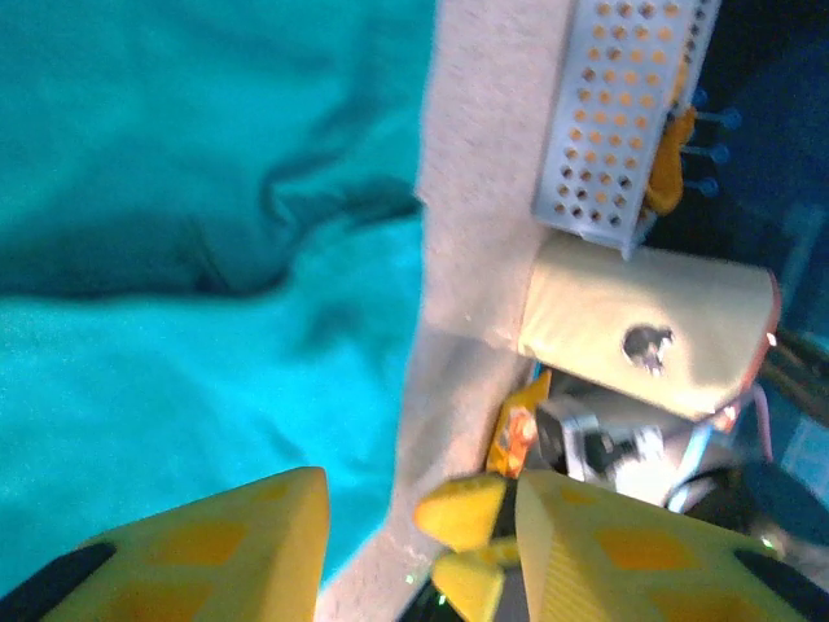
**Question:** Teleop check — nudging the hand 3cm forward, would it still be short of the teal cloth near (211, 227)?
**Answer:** Yes

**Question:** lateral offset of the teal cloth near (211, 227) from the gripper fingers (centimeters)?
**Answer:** Left 6cm

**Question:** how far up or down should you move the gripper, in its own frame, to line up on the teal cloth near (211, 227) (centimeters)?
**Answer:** Up 3cm

